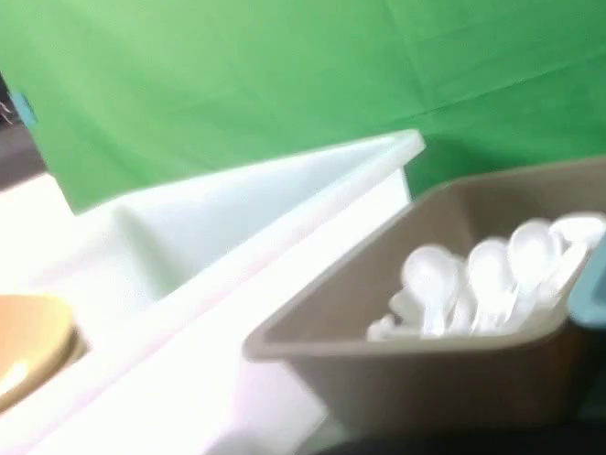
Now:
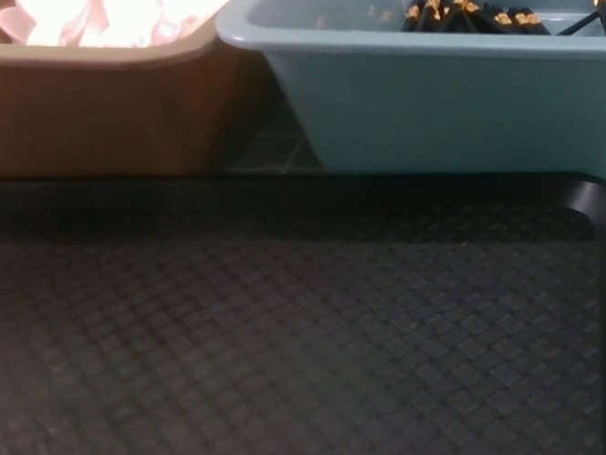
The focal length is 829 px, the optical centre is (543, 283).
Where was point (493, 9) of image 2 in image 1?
out of view
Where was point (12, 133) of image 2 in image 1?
[415, 401]
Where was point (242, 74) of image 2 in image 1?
[587, 331]
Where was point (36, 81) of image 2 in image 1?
[437, 361]
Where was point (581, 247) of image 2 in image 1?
out of view
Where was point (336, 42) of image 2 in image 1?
out of view
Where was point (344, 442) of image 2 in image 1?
out of view
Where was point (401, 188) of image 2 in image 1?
out of view
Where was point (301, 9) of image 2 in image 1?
out of view
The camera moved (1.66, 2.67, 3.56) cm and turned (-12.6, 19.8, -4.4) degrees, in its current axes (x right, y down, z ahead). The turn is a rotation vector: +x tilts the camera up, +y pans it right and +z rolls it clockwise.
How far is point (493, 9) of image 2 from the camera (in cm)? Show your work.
Match in image 1: out of view, so can't triangulate
Depth by eye ~ 62.1 cm
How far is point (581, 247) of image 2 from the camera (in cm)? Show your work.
Match in image 1: out of view, so can't triangulate
Depth by eye ~ 38.7 cm
